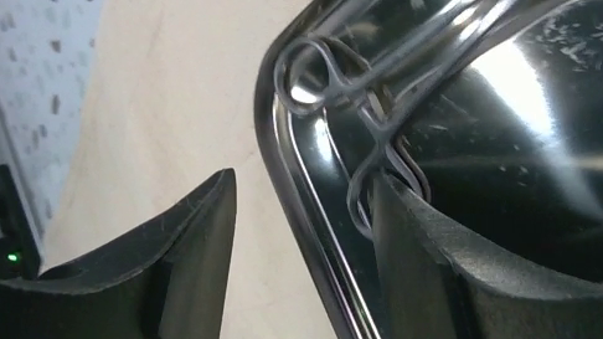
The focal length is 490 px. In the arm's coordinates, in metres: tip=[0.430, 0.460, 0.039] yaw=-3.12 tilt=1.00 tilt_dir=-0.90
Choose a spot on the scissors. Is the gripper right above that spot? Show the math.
Scissors: at (486, 1)
Going straight down, the gripper lands at: (338, 171)
Offset right in the image: about 0.049 m
Offset up in the image: about 0.051 m
Image right, in the arm's axes = (cos(yaw), sin(yaw)) = (cos(-3.12), sin(-3.12)) = (-1.000, -0.022)
Image up, in the arm's axes = (-sin(yaw), cos(yaw)) = (0.022, -1.000)
Move = offset right * image right + offset up * image up = 0.049 * (-1.000, -0.022) + 0.051 * (0.022, -1.000) = (-0.048, -0.052) m
Target = tip + move = (0.430, 0.460) + (-0.048, -0.052) = (0.382, 0.408) m
Length of the move = sqrt((-0.048)^2 + (-0.052)^2) = 0.071 m
Lined up (within 0.02 m)? 0.071 >= 0.02, so no
